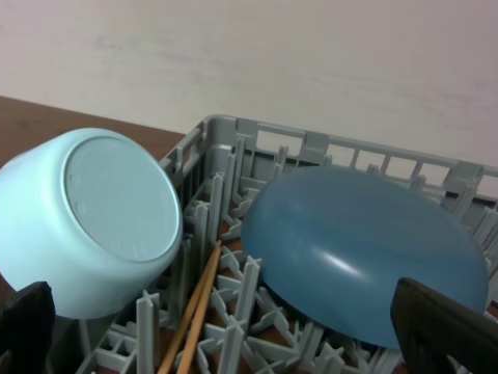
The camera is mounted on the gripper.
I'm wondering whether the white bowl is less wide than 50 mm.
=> Nope.
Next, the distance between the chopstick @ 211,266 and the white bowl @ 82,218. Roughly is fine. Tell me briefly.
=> The chopstick @ 211,266 and the white bowl @ 82,218 sit about 173 mm from each other.
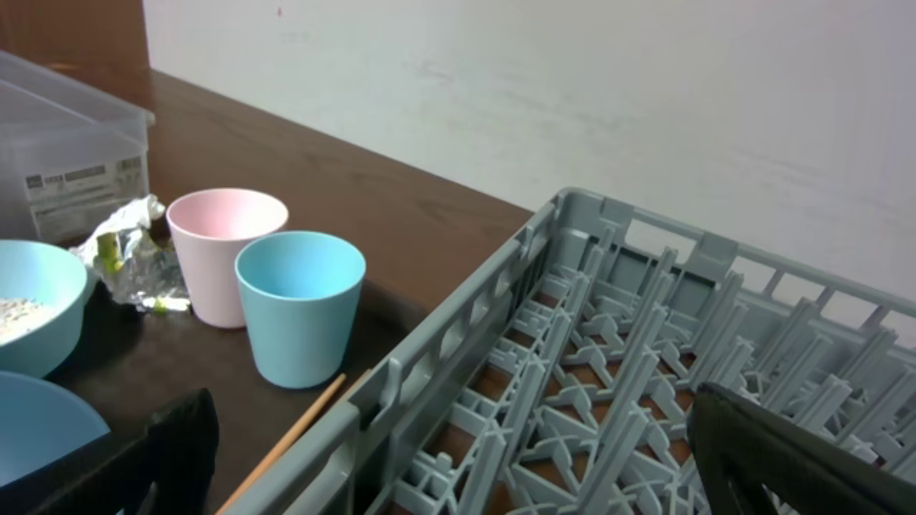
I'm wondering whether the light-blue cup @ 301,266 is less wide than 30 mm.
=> Nope.
